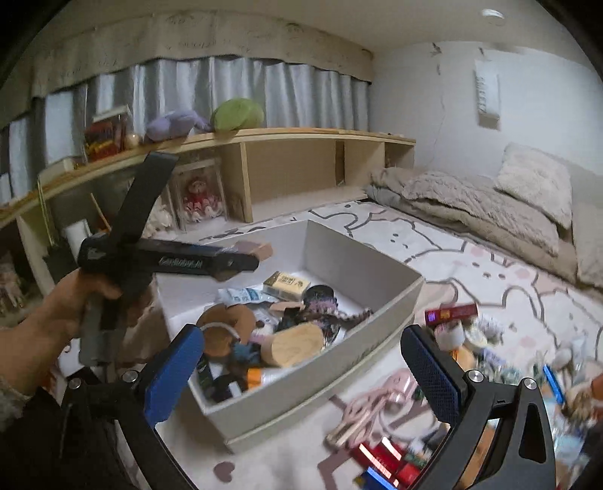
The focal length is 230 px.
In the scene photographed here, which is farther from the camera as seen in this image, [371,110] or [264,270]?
[371,110]

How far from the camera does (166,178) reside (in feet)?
0.513

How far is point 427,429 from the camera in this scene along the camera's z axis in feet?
0.627

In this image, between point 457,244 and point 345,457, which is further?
point 457,244

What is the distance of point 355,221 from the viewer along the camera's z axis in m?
0.770

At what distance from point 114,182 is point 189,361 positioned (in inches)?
25.40

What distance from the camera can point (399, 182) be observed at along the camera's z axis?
88.4cm

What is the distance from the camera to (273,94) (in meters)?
0.859

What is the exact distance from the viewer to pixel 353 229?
71.7 centimetres

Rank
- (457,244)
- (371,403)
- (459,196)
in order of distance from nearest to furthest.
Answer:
1. (371,403)
2. (457,244)
3. (459,196)

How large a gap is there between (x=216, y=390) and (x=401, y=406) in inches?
8.90

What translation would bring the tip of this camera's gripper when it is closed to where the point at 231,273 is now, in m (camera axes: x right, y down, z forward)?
(-0.073, -0.023, 0.094)

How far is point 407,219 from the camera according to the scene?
777mm

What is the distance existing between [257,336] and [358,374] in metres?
0.139

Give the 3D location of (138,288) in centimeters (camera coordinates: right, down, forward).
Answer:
(-14.4, 2.5, 16.4)

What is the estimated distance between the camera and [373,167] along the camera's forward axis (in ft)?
3.387

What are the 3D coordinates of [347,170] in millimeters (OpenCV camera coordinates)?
(232, -476, 1168)

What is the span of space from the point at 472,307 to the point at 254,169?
34.49 inches

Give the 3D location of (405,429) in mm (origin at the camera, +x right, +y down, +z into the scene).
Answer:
(119, 199, 199)

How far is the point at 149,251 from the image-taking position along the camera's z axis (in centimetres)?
14.5

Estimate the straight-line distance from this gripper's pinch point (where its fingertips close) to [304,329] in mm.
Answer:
177

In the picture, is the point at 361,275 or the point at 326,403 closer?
the point at 326,403

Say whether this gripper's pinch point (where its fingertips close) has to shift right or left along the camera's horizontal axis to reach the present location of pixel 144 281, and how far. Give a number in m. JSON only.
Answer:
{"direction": "left", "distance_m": 0.139}

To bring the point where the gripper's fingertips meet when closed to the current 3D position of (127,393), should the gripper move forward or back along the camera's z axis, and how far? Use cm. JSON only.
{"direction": "back", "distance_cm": 7.6}

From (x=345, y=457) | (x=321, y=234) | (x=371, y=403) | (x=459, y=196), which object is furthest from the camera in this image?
(x=459, y=196)

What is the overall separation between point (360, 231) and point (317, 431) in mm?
597

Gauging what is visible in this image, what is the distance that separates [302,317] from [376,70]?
5.089 feet
